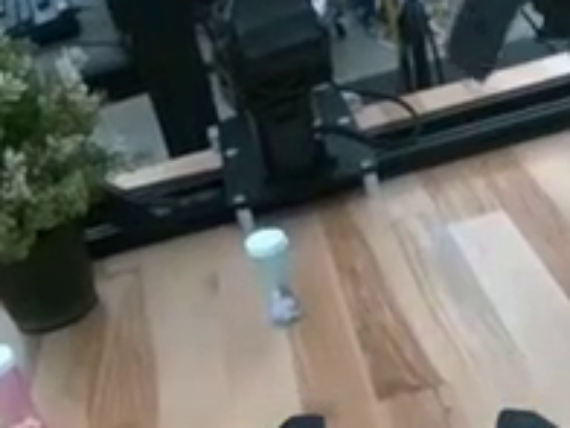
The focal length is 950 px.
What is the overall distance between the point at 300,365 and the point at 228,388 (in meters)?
0.048

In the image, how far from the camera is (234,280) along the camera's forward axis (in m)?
0.701

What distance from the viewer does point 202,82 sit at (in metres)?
1.167

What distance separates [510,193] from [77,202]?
0.325 meters

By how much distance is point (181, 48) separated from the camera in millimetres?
1150

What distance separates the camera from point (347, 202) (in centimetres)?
77.4

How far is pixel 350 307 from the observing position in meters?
0.630

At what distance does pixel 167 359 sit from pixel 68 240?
12.0 cm

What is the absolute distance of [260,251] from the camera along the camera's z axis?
0.607m

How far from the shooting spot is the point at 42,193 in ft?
2.000

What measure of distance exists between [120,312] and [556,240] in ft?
1.060

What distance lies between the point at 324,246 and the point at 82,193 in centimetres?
19.3

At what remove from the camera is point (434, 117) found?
838mm

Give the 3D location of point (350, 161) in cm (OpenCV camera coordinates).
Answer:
(5.5, -4.2, 78.0)

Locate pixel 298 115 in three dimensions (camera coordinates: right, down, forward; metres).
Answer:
(0.012, -0.079, 0.773)

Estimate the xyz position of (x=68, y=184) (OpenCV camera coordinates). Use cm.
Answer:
(-13.9, -1.8, 61.4)

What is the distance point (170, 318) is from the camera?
0.676m
